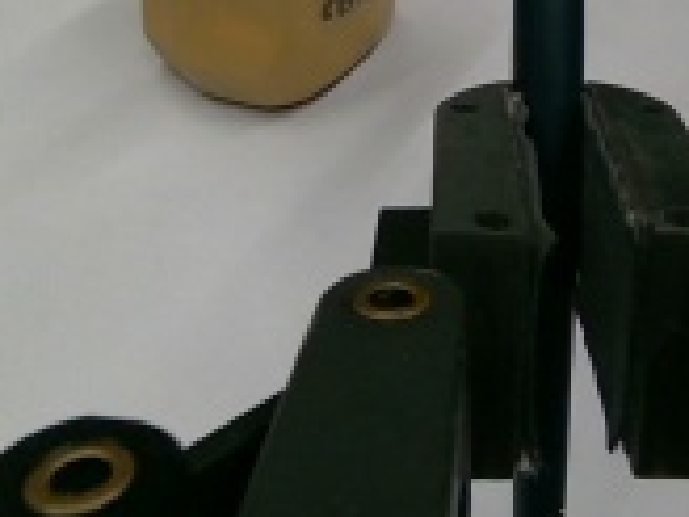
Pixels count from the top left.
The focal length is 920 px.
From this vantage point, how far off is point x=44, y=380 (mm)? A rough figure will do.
230

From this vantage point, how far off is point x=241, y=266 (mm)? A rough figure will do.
249

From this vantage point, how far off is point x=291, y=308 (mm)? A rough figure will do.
239

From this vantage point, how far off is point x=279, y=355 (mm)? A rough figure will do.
230

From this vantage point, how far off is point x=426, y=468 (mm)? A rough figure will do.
58

